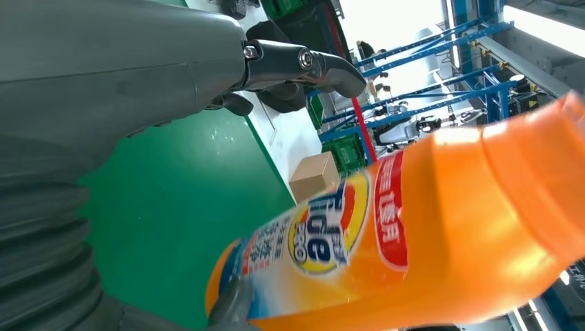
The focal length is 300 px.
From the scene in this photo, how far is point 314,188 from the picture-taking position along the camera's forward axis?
101.1cm
